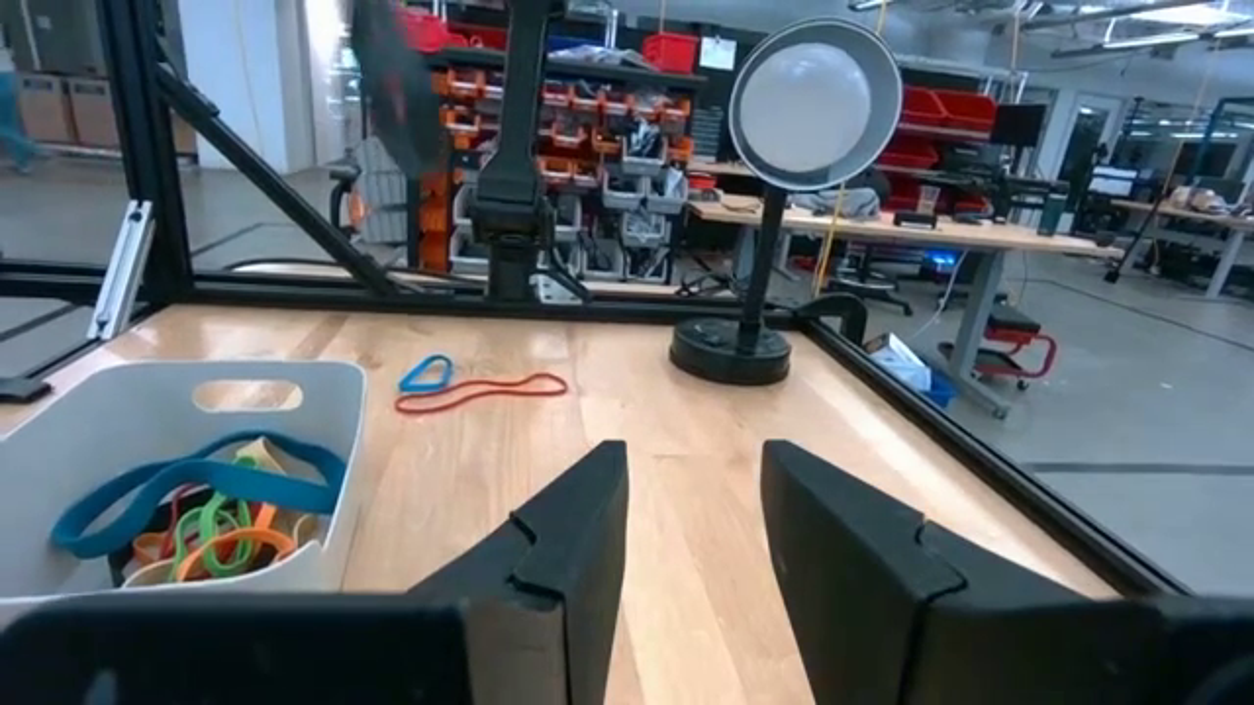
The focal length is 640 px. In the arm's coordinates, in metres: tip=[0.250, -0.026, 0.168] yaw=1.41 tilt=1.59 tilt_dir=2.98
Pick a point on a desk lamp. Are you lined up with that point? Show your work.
Desk lamp: at (816, 91)
Spot straight below the gripper: below the image
Error right in the image ≈ 0.115 m
Error up in the image ≈ 0.404 m
Image right, in the arm's axes = (cos(yaw), sin(yaw)) = (cos(1.41), sin(1.41)) = (0.160, 0.987)
Image up, in the arm's axes = (-sin(yaw), cos(yaw)) = (-0.987, 0.160)
Move = error right · image right + error up · image up = 0.115 · (0.160, 0.987) + 0.404 · (-0.987, 0.160) = (-0.380, 0.178) m
Goal = tip + move = (0.250, -0.026) + (-0.380, 0.178) = (-0.130, 0.152) m
Distance to move = √((-0.380)² + 0.178²) = 0.420 m
Lined up (within 0.02 m)? 0.420 ≥ 0.02, so no
